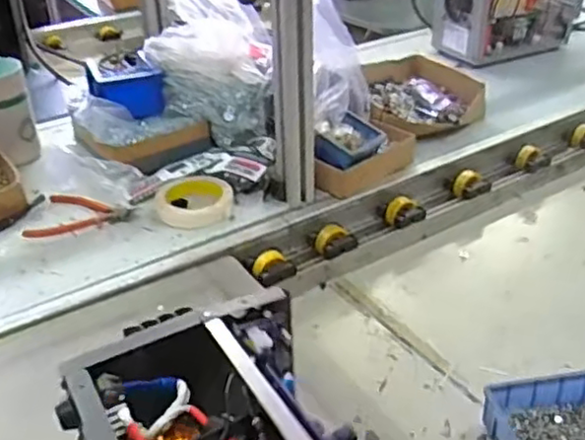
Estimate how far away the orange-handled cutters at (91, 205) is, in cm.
90.4
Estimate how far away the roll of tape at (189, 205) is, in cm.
91.6
